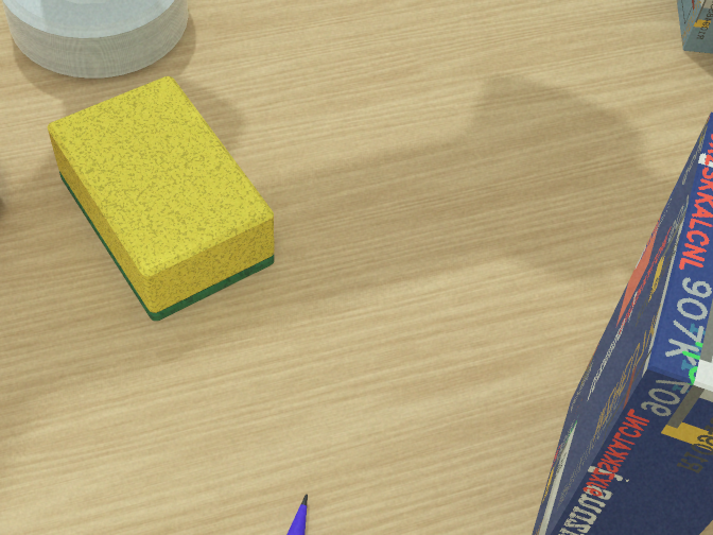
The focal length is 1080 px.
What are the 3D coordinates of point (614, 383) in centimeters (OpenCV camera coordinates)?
(7.6, 3.4, 31.2)

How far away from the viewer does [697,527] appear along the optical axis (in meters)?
0.309

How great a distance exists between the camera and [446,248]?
19.51 inches

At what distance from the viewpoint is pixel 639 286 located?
337 millimetres

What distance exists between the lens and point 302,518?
1.355ft

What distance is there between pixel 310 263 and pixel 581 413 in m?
0.155

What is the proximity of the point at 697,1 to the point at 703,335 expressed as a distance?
0.349 m

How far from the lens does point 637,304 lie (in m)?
0.325

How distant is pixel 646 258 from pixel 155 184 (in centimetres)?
21.5

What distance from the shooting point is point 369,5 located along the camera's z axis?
58.2cm

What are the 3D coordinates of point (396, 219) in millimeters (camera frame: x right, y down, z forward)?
(19, -23, 503)

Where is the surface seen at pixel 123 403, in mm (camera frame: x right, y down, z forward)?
(-95, 56, 443)

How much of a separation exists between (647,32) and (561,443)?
0.871 ft

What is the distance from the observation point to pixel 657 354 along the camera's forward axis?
257mm

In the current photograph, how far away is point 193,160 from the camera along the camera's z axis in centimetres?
46.7

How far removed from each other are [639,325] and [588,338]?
0.174 m

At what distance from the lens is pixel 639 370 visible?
0.880ft
